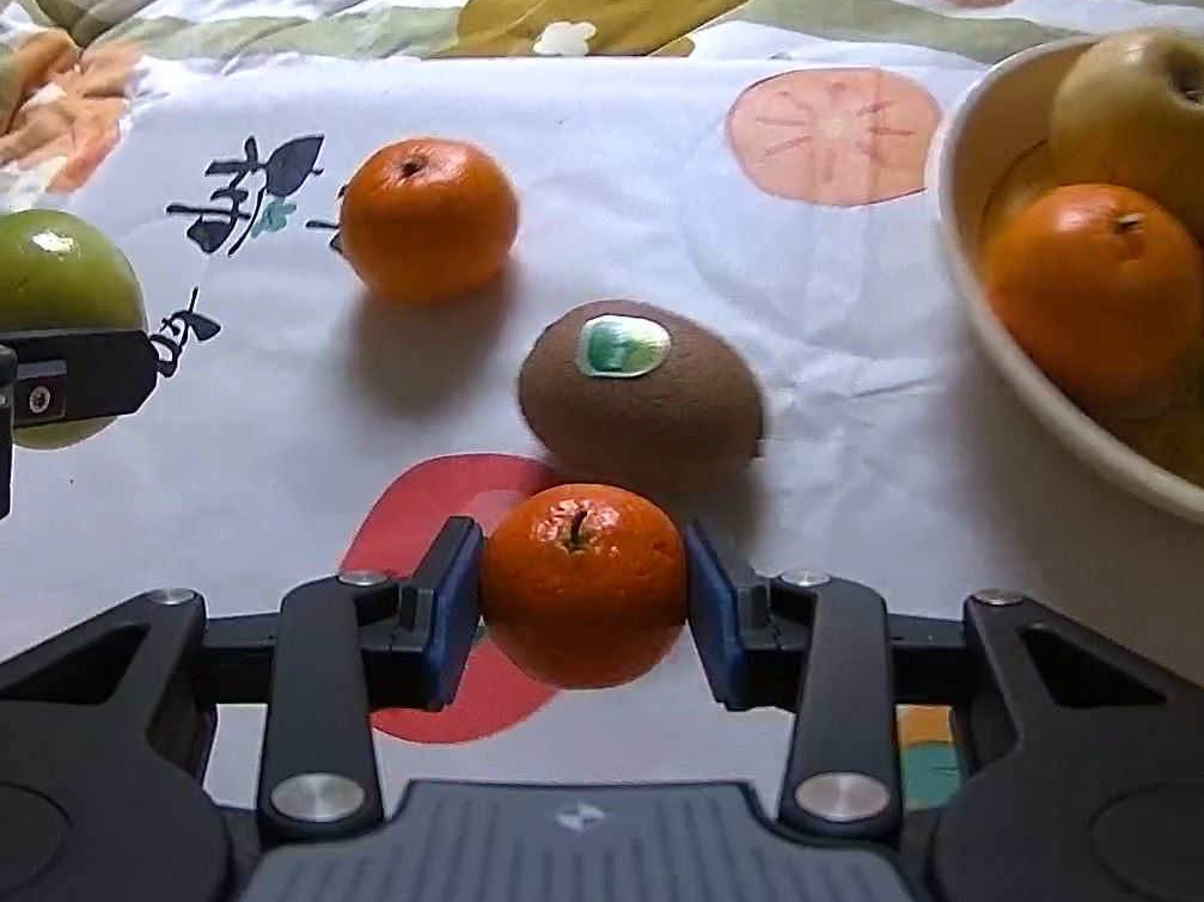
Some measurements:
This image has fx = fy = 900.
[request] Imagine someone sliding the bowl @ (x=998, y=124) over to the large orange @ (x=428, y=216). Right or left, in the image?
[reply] left
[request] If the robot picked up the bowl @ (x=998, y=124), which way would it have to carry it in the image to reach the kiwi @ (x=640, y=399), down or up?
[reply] down
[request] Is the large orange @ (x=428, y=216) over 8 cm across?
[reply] No
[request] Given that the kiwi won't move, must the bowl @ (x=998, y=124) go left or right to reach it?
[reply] left
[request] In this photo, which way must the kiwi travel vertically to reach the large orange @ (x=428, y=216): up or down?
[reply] up
